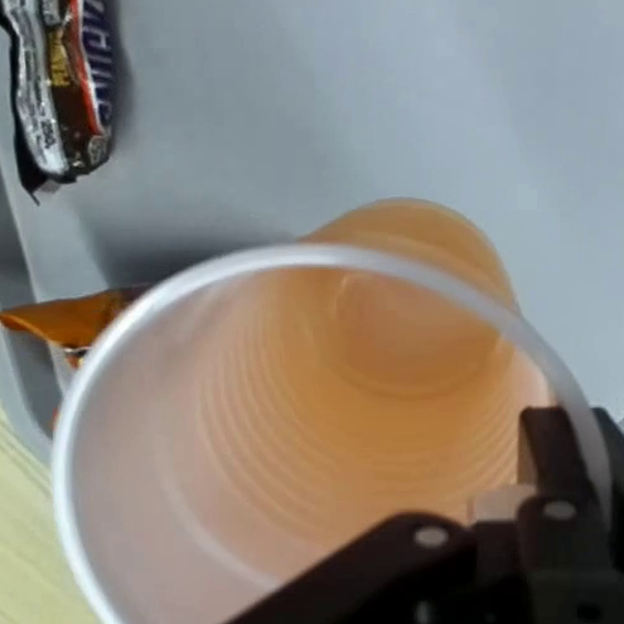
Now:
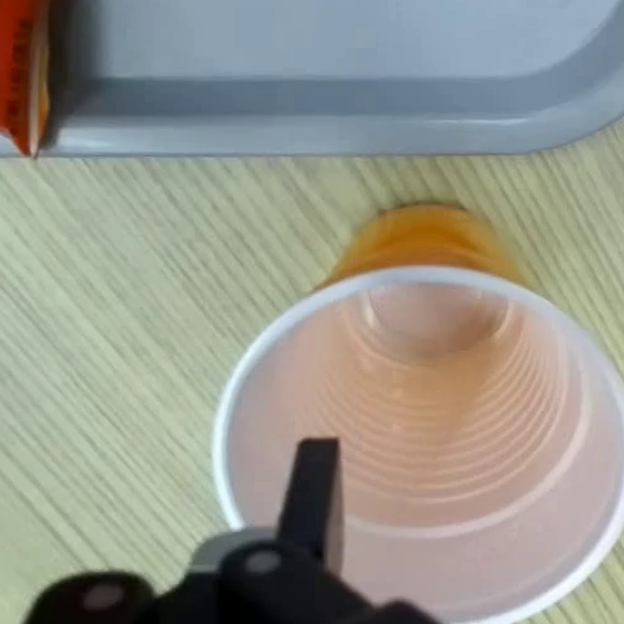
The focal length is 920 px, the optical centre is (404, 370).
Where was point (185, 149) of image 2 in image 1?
hidden
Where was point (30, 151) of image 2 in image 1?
hidden
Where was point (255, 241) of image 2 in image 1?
hidden
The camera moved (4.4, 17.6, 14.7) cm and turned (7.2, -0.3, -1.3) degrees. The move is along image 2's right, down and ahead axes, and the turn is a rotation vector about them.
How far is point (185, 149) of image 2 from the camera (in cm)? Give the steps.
In image 1: hidden, so can't triangulate
Estimated depth ≈ 27.2 cm
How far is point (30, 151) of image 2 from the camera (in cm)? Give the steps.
In image 1: hidden, so can't triangulate
Estimated depth ≈ 26.5 cm
